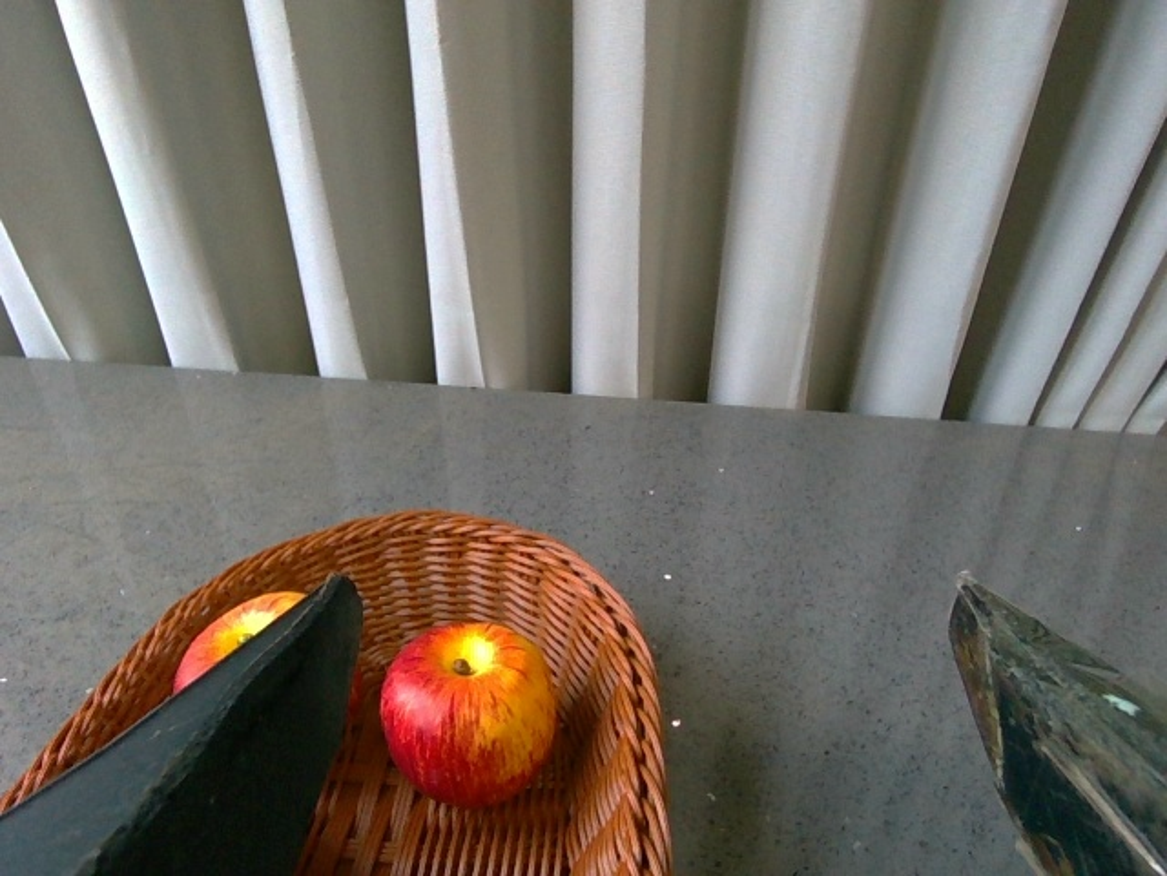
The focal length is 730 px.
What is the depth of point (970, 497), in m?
0.559
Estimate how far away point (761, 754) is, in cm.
36.2
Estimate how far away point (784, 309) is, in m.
0.631
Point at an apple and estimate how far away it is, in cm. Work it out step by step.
Pixel: (469, 714)
Edges: (469, 623), (469, 807)
Span in the image = 807 − 623 = 184 px
Actual span ≈ 7.4 cm
Distance from the camera = focal length × actual span ÷ span in the image = 730 × 7.4 ÷ 184 = 29.4 cm
